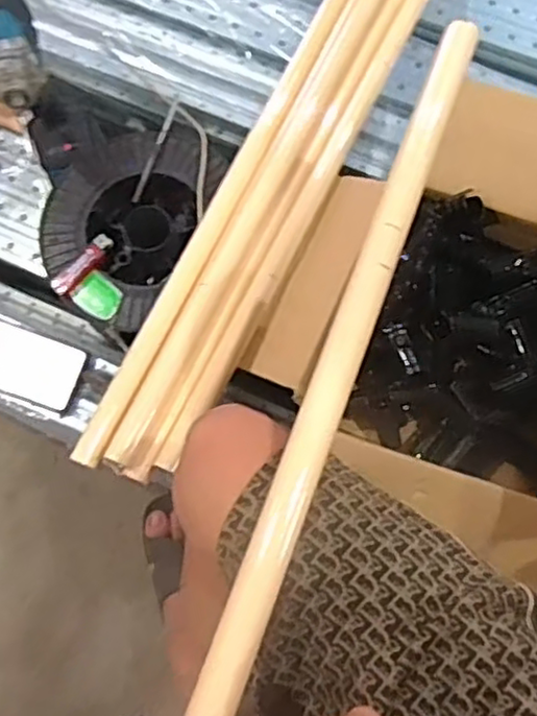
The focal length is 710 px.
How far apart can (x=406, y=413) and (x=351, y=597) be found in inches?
14.88

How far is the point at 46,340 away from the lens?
2.769 ft

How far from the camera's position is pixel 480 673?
413 millimetres

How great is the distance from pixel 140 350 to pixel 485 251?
0.401m

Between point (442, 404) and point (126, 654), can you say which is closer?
point (442, 404)

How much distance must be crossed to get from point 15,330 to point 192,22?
19.41 inches

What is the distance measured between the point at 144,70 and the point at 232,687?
753mm

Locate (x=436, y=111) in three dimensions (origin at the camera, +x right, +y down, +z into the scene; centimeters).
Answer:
(12.8, -18.7, 52.7)

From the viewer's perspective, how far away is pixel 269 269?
76.6 centimetres

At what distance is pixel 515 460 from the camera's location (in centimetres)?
79.4

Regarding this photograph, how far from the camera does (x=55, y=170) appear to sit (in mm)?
866

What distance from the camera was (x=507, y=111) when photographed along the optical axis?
763 millimetres

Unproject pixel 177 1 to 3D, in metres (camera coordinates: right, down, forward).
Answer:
(-0.124, -0.501, 1.012)

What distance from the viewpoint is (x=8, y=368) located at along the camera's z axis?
838 millimetres

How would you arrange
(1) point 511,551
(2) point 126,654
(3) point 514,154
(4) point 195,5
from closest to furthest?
(1) point 511,551 < (3) point 514,154 < (2) point 126,654 < (4) point 195,5

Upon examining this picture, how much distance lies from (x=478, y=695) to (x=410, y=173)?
348 mm

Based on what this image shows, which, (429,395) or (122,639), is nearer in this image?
(429,395)

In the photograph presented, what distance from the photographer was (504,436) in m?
0.796

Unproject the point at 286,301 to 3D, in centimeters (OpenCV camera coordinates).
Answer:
(2.1, -6.1, 75.8)

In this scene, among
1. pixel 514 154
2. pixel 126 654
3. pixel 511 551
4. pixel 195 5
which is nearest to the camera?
pixel 511 551

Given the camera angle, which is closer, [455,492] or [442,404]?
[455,492]

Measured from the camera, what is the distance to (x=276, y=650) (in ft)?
1.510

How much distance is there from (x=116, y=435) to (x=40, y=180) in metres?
0.433
